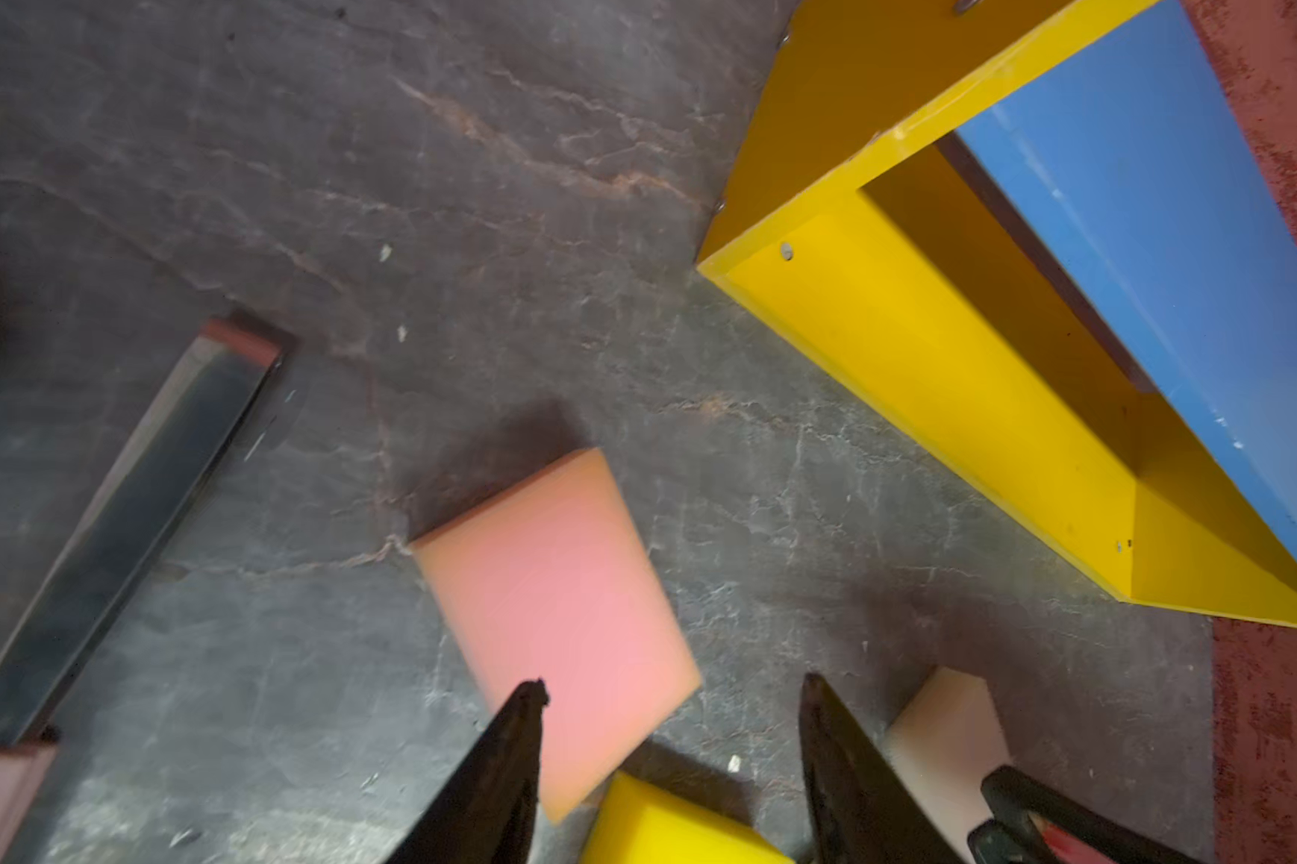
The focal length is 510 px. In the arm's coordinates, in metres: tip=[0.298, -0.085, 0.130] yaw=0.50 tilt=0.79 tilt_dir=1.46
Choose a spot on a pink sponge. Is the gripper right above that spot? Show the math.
Pink sponge: pixel (557, 592)
Spot straight below the gripper: (526, 613)
Offset right in the image ≈ 0.011 m
Offset up in the image ≈ 0.005 m
Image right, in the arm's axes = (cos(yaw), sin(yaw)) = (cos(0.50), sin(0.50)) = (0.878, 0.479)
Image up, in the arm's axes = (-sin(yaw), cos(yaw)) = (-0.479, 0.878)
Move = offset right * image right + offset up * image up = 0.011 * (0.878, 0.479) + 0.005 * (-0.479, 0.878) = (0.007, 0.010) m
Goal = tip + move = (0.298, -0.085) + (0.007, 0.010) = (0.305, -0.075) m
Length of the move = sqrt(0.007^2 + 0.010^2) = 0.012 m
Lined up (within 0.02 m)? 0.012 < 0.02, so yes
